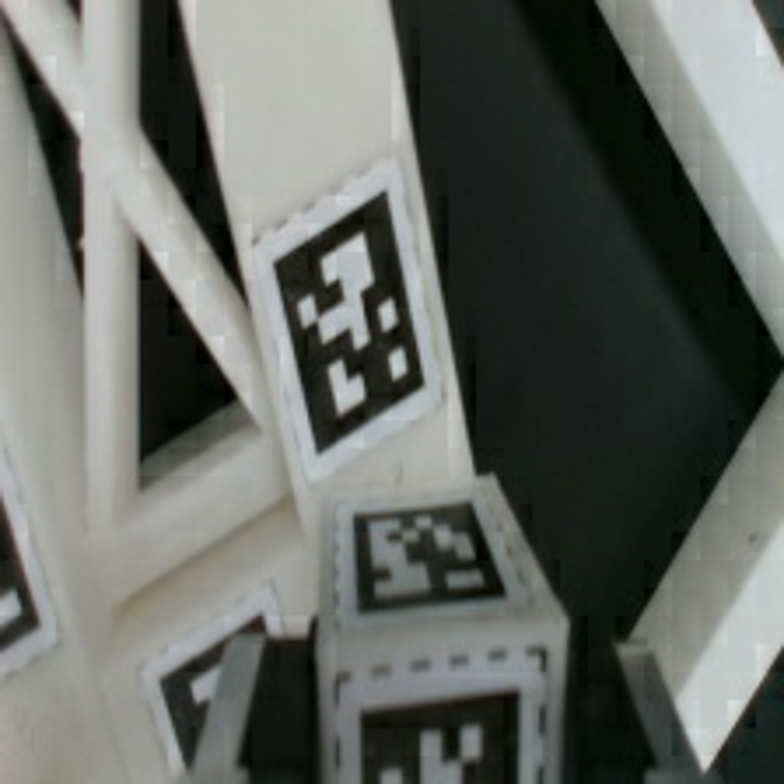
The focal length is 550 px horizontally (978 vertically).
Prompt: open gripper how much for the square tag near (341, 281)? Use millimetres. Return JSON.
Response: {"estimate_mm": 28}

